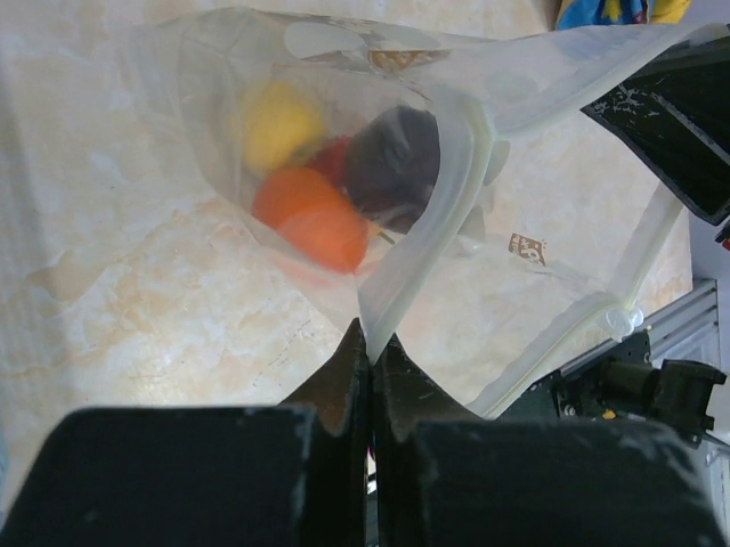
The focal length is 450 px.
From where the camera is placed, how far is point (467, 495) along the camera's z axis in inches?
1.19

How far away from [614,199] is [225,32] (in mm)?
495

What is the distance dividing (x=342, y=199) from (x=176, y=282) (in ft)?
0.448

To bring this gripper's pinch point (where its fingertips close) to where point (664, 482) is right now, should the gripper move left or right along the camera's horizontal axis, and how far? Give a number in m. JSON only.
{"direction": "right", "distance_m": 0.020}

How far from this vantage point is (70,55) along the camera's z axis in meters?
0.275

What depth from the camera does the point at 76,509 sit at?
3.0 cm

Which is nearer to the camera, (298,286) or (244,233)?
(244,233)

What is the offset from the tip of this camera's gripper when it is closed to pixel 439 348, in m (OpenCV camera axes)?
(0.067, 0.054, 0.293)

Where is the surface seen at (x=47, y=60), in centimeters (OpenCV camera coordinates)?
(-19.8, -13.1, 27.0)

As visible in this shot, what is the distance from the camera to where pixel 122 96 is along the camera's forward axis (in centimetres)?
29.1

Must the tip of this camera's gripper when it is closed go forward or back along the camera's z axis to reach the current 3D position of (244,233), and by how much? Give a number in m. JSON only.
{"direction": "forward", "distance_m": 0.189}

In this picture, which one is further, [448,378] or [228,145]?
[448,378]

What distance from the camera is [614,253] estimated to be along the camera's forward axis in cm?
57.9

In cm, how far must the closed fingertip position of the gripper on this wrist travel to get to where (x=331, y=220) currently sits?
14.9

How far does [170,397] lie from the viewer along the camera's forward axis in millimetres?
321

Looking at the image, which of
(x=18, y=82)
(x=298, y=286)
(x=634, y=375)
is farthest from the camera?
(x=634, y=375)

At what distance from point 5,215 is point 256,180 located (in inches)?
5.99

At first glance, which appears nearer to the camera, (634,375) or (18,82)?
(18,82)

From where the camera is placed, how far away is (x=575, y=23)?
48.0cm

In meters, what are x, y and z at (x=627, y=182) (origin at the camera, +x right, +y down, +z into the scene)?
(0.339, -0.121, 0.583)

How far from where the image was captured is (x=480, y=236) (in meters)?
0.459

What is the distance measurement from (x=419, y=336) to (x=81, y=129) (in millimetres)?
314

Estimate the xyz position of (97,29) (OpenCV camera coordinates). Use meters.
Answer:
(-0.175, -0.157, 0.281)

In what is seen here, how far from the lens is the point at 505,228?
1.559ft

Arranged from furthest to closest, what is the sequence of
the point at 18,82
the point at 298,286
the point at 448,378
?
the point at 448,378, the point at 298,286, the point at 18,82

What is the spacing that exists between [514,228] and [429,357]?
6.71 inches

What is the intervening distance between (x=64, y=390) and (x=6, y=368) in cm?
3.4
